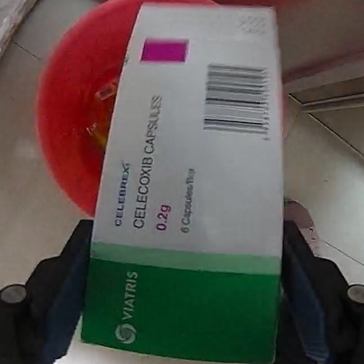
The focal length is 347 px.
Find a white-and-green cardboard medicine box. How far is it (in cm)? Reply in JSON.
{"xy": [197, 175], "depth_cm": 9.3}
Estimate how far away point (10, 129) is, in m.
0.490
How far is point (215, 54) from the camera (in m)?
0.111
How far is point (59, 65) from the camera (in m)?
0.269
